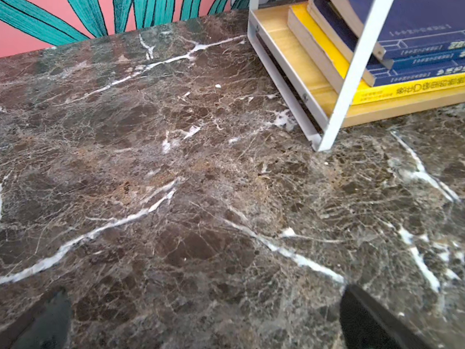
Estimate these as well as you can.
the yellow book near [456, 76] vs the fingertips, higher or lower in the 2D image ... Higher.
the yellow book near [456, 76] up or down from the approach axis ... Up.
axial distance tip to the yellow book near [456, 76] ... 0.157 m.
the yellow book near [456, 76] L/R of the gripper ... Right.
